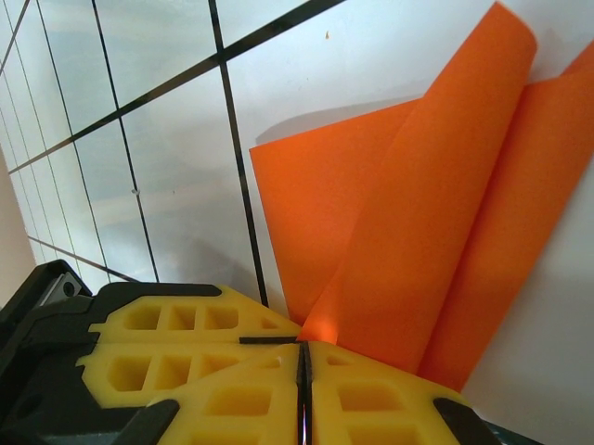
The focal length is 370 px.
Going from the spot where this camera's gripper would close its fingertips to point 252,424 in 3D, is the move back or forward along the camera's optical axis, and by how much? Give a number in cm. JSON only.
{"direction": "back", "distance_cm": 3.6}

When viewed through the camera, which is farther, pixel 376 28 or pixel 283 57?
pixel 283 57

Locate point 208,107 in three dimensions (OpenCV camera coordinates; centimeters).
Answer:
(-3.1, -4.2, 13.0)

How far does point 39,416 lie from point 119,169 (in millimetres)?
151

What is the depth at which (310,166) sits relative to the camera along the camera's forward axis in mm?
99

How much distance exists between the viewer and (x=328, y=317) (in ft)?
0.316

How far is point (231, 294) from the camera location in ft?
0.411

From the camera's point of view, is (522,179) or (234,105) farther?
(234,105)

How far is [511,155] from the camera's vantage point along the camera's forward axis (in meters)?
0.063

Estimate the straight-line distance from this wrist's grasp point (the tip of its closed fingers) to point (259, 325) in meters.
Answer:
0.025

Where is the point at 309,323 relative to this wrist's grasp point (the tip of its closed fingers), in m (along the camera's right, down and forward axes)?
(0.002, -0.007, 0.010)

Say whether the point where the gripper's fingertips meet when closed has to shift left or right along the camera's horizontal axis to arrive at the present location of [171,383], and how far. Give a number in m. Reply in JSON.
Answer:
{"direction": "left", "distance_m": 0.036}

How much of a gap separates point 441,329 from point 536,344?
0.018 meters

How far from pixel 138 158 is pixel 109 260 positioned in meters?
0.118

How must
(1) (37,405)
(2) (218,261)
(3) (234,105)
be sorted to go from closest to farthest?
1. (1) (37,405)
2. (3) (234,105)
3. (2) (218,261)

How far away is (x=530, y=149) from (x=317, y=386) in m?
0.055

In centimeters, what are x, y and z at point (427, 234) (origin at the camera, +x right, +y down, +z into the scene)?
(2.6, 0.2, 7.3)

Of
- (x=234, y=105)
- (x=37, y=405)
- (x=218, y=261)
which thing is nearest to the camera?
(x=37, y=405)

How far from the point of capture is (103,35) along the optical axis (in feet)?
0.591

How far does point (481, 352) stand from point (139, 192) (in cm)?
17.6

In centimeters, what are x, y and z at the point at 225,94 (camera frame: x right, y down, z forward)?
(-2.4, -4.4, 12.1)

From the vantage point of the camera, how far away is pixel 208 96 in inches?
5.04

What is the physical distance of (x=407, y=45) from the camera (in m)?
0.074

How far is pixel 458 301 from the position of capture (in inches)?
2.99

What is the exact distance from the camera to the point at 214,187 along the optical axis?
140 mm

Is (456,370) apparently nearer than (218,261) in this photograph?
Yes

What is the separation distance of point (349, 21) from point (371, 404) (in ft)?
0.268
